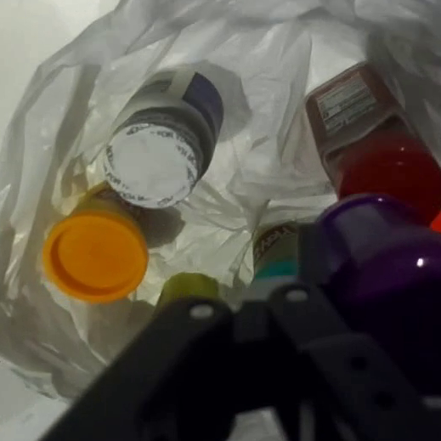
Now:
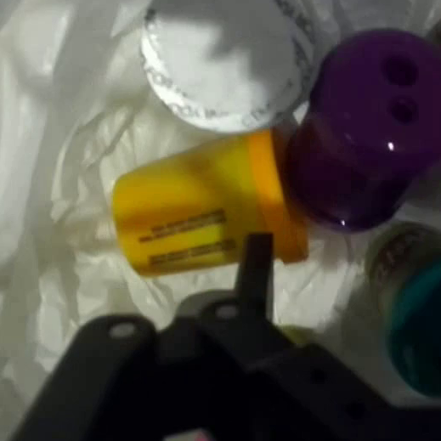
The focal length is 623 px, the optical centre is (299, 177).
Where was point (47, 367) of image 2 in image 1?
[46, 290]
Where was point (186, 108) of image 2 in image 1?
[127, 194]
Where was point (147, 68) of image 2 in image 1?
[107, 173]
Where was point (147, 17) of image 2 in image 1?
[107, 148]
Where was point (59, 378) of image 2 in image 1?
on the gripper
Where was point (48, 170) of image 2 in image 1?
[49, 186]
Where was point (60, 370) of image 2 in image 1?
on the gripper
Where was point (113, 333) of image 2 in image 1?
on the gripper
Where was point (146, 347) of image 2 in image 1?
on the gripper
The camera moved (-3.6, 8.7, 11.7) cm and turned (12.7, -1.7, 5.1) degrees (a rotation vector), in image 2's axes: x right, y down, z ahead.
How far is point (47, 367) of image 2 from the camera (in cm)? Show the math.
In image 1: (46, 290)
Lens distortion: small
Corrected for the turn = (46, 290) rotated by (-12.7, 1.7, -5.1) degrees = (68, 462)
Disparity in y = 462 - 367 = 95 px
Pixels from centre = 462 - 177 = 285 px
Depth = (focal length * move down - pixels from centre * move ahead) / disparity = (623 * 8.7 - 285 * 11.7) / 95 = (5420.1 - 3334.5) / 95 = 2085.6 / 95 = 22.0 cm
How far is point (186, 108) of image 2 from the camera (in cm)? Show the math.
In image 1: (127, 194)
Lens distortion: small
Corrected for the turn = (127, 194) rotated by (-12.7, 1.7, -5.1) degrees = (150, 350)
Disparity in y = 350 - 108 = 242 px
Pixels from centre = 350 - 177 = 173 px
Depth = (focal length * move down - pixels from centre * move ahead) / disparity = (623 * 8.7 - 173 * 11.7) / 242 = (5420.1 - 2024.1) / 242 = 3396 / 242 = 14.0 cm
